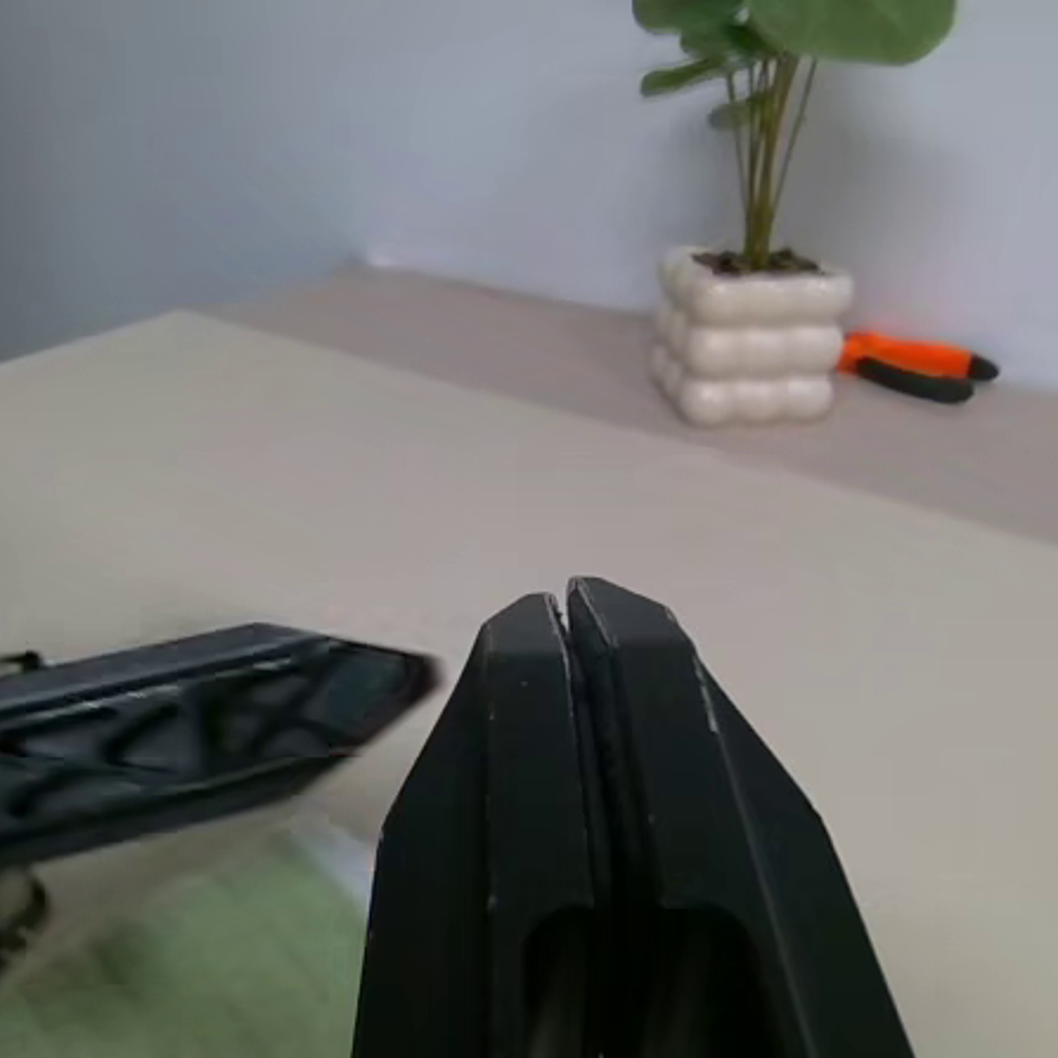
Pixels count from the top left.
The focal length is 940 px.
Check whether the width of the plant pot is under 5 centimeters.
no

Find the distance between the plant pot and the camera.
roughly 48.5 centimeters

